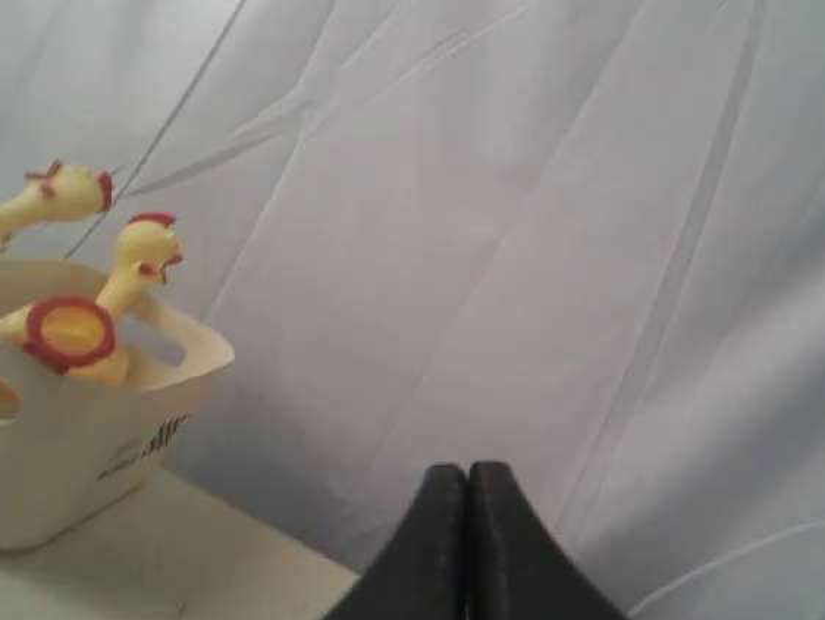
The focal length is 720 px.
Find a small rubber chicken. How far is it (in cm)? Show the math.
Pixel: (66, 191)
Endpoints: (38, 172), (57, 220)
Size in pixels = sqrt((57 - 38)^2 + (220 - 172)^2) = 52 px
Physical size: about 4.5 cm
Depth = focal length * physical size / size in pixels = 720 * 4.5 / 52 = 62.3 cm
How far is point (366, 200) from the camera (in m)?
0.79
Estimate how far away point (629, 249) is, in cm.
78.7
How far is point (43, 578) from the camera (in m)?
0.49
